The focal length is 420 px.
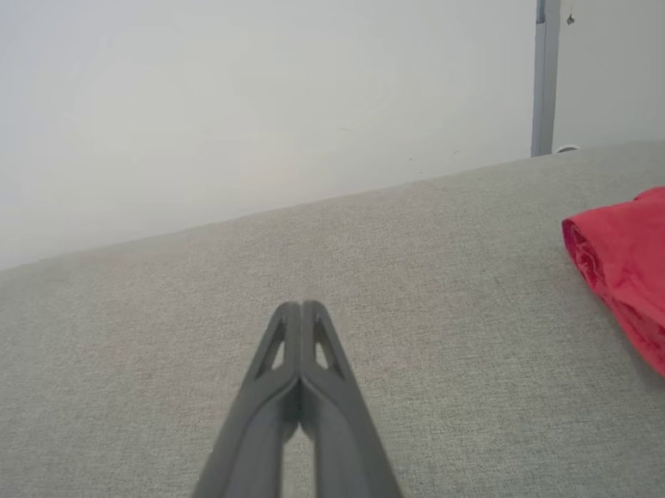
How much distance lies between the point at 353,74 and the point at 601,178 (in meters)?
0.323

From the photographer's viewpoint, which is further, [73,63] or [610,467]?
[73,63]

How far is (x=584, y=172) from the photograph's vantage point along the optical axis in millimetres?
383

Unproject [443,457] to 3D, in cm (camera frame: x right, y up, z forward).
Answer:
(5.0, -9.4, 19.9)

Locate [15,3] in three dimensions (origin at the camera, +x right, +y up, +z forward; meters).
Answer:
(-0.398, 0.309, 0.482)

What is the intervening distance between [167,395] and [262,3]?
0.466 metres

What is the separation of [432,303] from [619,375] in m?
0.099

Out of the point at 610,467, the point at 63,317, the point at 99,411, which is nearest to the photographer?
the point at 610,467

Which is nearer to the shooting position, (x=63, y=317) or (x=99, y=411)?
(x=99, y=411)

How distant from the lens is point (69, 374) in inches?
11.27

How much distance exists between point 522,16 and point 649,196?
36.7 centimetres

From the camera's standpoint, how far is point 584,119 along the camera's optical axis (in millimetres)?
607

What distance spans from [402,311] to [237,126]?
0.421 meters

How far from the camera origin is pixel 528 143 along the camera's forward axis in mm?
620

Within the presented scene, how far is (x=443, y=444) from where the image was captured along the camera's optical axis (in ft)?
0.666

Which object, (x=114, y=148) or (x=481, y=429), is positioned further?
(x=114, y=148)

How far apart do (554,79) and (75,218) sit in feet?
2.412

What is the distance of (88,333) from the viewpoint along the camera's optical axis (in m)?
0.321

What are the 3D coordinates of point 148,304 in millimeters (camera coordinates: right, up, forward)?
(-150, -46, 335)

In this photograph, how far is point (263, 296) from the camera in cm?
31.2

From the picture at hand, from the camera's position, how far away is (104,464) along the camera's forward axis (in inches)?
8.87

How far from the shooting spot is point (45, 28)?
50.1 cm

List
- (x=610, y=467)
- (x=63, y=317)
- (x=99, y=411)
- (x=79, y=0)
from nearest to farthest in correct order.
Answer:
(x=610, y=467) < (x=99, y=411) < (x=63, y=317) < (x=79, y=0)
